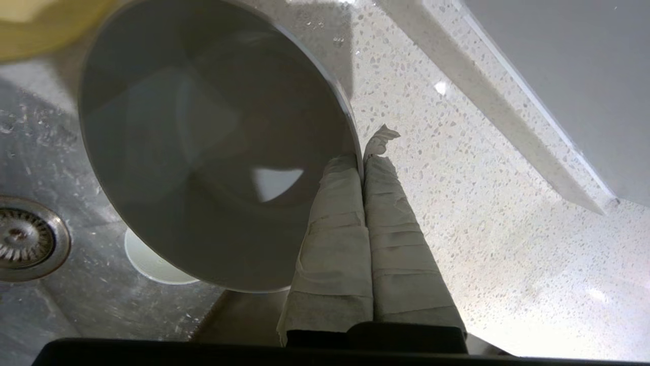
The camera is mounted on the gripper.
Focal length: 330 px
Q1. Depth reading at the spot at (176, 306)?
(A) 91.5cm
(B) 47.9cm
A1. B

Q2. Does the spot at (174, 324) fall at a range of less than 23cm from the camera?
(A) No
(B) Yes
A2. A

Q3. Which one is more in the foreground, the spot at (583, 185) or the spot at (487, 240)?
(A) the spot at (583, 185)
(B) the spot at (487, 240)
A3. A

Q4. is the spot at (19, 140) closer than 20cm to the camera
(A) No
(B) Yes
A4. A

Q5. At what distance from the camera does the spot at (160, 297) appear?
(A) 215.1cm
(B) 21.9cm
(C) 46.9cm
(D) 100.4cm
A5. C

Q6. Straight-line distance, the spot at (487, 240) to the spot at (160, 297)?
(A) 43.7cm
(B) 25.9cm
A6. A

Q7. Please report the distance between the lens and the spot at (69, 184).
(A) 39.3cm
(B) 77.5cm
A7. A

